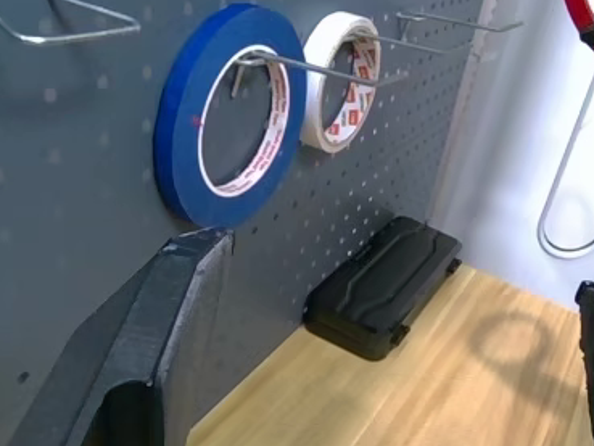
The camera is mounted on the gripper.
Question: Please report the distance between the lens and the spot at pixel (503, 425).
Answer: Approx. 17.8 inches.

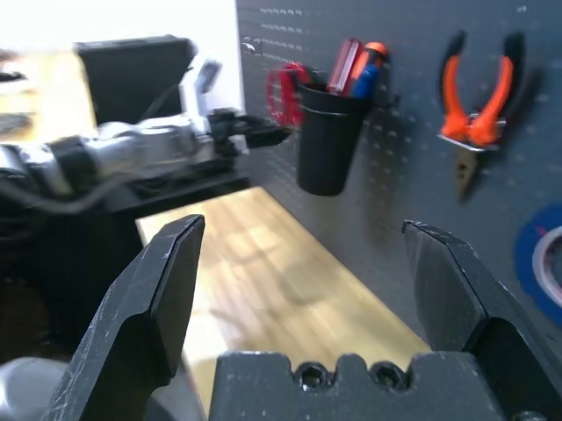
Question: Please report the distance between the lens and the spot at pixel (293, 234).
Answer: Approx. 27.1 inches.

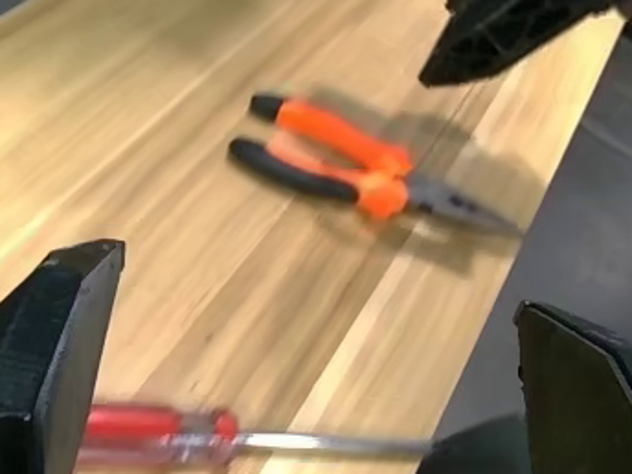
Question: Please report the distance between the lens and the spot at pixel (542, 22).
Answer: Approx. 13.5 inches.

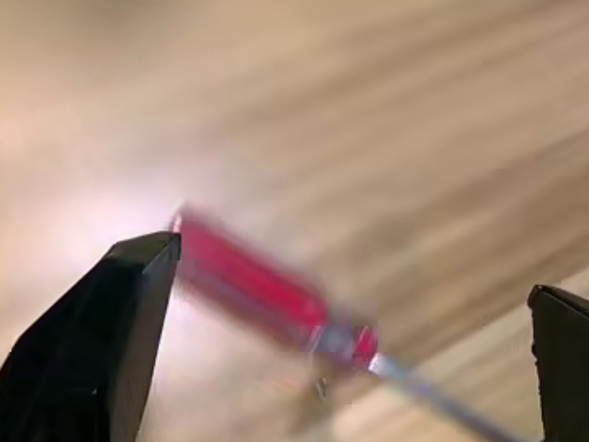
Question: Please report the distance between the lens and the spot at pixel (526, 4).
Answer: Approx. 11.5 inches.

